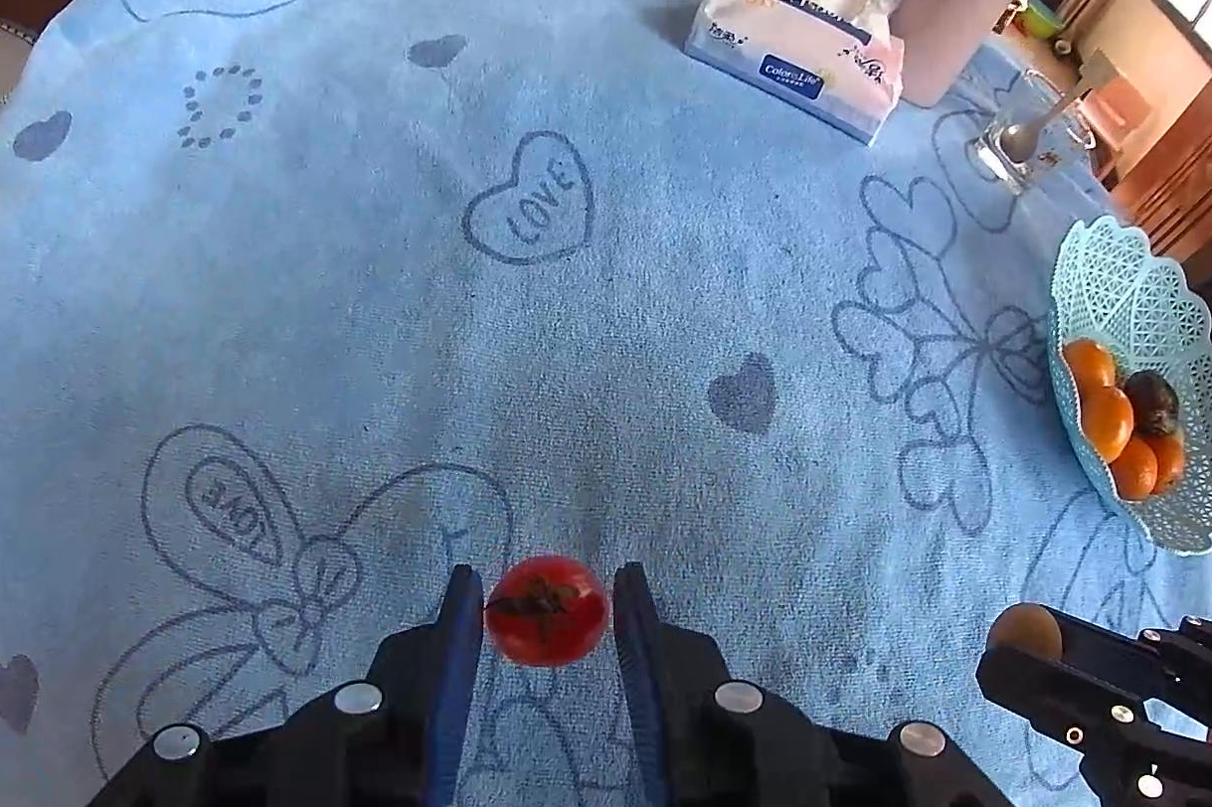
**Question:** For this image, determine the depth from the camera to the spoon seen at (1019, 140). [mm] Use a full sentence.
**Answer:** The spoon seen at (1019, 140) lies at roughly 291 mm from the camera.

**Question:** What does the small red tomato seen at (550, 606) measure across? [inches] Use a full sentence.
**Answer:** Edge to edge, the small red tomato seen at (550, 606) spans 0.9 in.

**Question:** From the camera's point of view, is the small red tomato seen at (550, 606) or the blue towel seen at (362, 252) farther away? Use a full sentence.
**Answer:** In terms of distance to the camera, between the blue towel seen at (362, 252) and the small red tomato seen at (550, 606) the larger belongs to the blue towel.

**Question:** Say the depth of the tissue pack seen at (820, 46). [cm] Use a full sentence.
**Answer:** Looking through the camera, the tissue pack seen at (820, 46) is about 26.8 cm away.

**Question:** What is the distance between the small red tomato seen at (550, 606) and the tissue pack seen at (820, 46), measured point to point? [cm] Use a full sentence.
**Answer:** Between the small red tomato seen at (550, 606) and the tissue pack seen at (820, 46), the distance is 32.8 cm.

